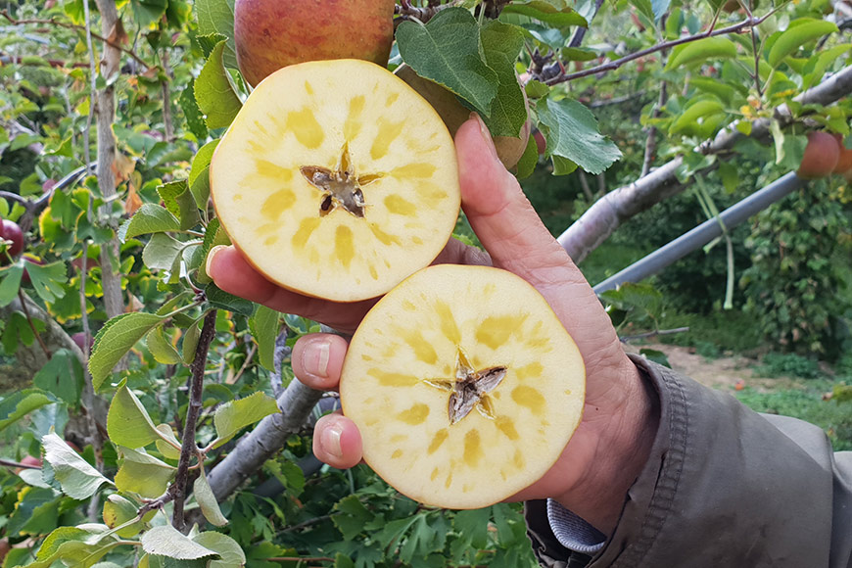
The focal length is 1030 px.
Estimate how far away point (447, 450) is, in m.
0.364
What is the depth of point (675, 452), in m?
0.416
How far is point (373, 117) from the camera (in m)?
0.351
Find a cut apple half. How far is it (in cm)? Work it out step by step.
Pixel: (337, 179)
Edges: (223, 136), (454, 224)
Span in the image = √((454 − 223)² + (224 − 136)²) = 247 px
Real span ≈ 8.5 cm
Distance = focal length × real span ÷ span in the image = 1030 × 8.5 ÷ 247 = 35.4 cm
